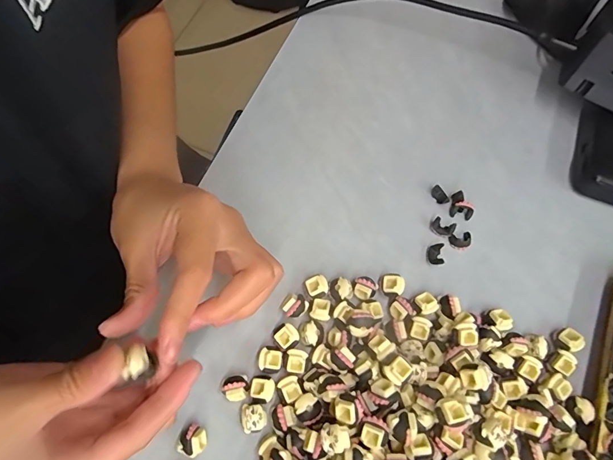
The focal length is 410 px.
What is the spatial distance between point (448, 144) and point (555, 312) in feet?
0.487

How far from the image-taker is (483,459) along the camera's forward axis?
220mm

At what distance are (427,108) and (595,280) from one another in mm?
184

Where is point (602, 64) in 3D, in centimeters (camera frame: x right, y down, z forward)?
(21.8, -12.1, 30.9)

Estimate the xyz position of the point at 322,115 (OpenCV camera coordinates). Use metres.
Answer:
(0.013, -0.095, 0.340)

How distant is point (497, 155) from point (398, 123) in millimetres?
85

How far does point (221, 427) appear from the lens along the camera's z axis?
24.7 centimetres

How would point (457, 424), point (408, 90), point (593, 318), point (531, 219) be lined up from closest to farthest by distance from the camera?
point (457, 424)
point (593, 318)
point (531, 219)
point (408, 90)

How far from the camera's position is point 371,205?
31.2 centimetres

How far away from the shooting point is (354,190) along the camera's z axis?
31.6 centimetres

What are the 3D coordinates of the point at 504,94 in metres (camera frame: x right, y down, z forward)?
(0.175, -0.120, 0.368)

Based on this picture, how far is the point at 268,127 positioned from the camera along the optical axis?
0.334 meters

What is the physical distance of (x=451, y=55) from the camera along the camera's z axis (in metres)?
0.379

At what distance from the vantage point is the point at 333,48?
14.62 inches

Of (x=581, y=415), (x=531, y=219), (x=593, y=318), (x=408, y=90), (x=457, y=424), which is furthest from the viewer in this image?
(x=408, y=90)

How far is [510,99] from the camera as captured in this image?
36.6 cm

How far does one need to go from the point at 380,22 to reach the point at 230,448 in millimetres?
378

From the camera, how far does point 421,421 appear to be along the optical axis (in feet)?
0.741

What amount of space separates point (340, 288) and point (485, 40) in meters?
0.284

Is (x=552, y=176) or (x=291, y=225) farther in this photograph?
(x=552, y=176)

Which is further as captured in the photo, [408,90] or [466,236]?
[408,90]

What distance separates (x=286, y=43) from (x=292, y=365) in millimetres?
279

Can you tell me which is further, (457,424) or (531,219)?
(531,219)
